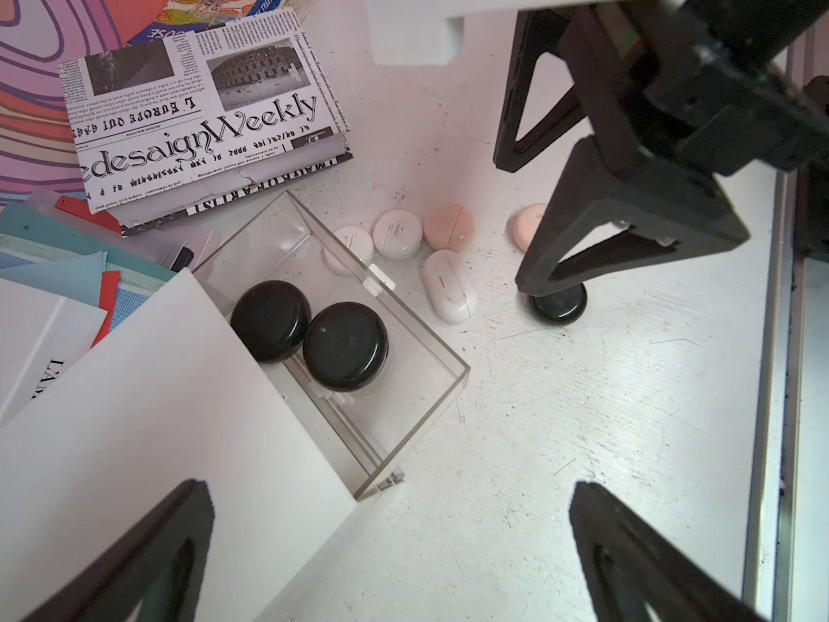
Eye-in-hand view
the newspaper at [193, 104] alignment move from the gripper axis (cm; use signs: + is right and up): -22.0, 9.8
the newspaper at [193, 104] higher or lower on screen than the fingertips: higher
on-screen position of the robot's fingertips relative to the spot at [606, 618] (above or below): above
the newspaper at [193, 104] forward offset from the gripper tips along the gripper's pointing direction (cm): 34.4
